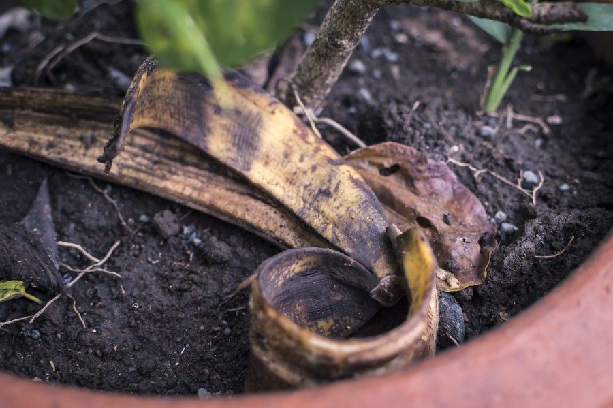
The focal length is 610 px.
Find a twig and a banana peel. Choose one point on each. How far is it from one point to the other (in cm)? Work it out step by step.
Twig: at (73, 46), depth ≈ 28.8 cm
Banana peel: at (266, 161), depth ≈ 21.9 cm
Offset across the image ≈ 11.2 cm
Depth offset = 28.8 − 21.9 = 6.9 cm
Straight-line distance = √(offset across the image² + depth offset²) = √(11.2² + 6.9²) = 13.2 cm
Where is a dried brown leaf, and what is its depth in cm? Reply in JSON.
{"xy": [430, 209], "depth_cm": 22.2}
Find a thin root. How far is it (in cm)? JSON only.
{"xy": [504, 180], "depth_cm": 24.7}
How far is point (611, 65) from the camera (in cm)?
30.4
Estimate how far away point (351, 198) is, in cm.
20.8
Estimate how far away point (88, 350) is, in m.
0.20
